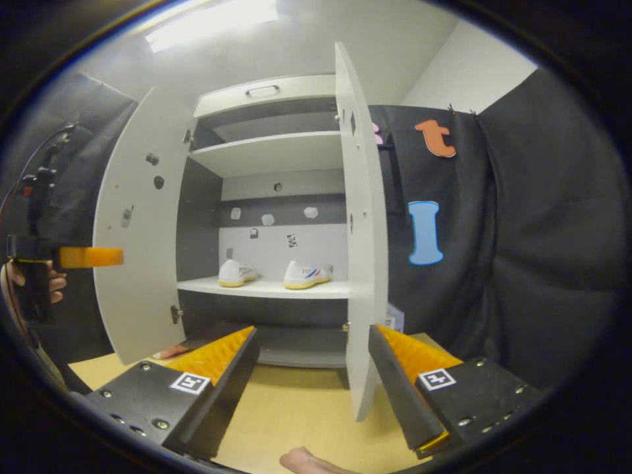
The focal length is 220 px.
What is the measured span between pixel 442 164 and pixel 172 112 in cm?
113.9

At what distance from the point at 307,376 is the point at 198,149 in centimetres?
87.0

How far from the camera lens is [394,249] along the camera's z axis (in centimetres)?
88.7

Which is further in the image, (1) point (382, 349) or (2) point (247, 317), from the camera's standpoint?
(2) point (247, 317)

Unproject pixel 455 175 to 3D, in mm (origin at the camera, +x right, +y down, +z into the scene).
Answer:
(699, -353, 840)

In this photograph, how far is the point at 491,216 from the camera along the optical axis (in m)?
0.780

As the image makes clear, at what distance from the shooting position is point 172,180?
46.2 cm

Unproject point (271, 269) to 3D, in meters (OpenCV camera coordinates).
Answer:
(-0.159, 0.132, 0.733)

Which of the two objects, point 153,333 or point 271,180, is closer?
point 153,333

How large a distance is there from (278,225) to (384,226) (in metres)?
0.593

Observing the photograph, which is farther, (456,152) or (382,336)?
(456,152)

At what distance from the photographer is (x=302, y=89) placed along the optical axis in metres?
0.517

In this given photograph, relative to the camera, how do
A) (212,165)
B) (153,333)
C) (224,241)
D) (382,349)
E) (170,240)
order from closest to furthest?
(382,349)
(153,333)
(170,240)
(212,165)
(224,241)

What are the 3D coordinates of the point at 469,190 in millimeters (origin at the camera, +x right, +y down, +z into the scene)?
(756, -265, 813)

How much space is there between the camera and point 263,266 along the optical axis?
0.736 m

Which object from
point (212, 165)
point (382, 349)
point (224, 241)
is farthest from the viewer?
point (224, 241)

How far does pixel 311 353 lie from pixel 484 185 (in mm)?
1130

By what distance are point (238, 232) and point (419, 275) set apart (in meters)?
0.794

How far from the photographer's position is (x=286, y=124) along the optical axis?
0.661 m

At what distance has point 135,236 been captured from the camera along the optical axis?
33.7 cm

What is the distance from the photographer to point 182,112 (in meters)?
0.433

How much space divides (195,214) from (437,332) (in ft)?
3.894

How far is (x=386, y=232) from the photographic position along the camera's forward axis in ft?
0.614
